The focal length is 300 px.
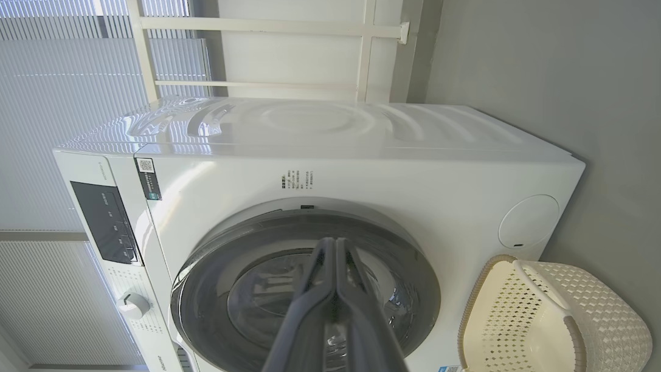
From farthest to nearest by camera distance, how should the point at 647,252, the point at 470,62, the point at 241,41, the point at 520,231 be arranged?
1. the point at 241,41
2. the point at 470,62
3. the point at 520,231
4. the point at 647,252

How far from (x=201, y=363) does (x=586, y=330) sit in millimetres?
644

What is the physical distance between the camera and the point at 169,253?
1.503ft

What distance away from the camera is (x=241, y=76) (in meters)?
1.13

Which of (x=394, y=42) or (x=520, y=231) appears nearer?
(x=520, y=231)

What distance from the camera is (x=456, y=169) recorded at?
1.393 feet

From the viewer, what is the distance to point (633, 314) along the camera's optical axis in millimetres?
355

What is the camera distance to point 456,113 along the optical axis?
63.4 centimetres

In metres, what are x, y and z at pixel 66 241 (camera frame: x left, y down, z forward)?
(1.278, 0.269, 1.379)

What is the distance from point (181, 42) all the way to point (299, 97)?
1.496 feet

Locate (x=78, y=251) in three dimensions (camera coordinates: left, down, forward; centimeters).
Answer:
(124.6, 32.6, 141.3)

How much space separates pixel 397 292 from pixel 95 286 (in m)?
1.74

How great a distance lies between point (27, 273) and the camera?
56.67 inches

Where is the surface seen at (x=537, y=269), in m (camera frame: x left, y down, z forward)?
(-0.292, 0.118, 0.414)

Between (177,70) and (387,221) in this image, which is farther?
(177,70)

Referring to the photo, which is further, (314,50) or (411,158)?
(314,50)

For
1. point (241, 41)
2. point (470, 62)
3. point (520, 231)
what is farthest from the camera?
point (241, 41)

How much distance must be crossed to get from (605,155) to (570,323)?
0.860 feet

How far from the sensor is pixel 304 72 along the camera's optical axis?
113.4 centimetres

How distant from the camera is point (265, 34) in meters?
1.07

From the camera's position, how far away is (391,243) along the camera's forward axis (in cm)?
41.2

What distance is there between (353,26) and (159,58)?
2.319 ft

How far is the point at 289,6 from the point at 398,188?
2.977 feet
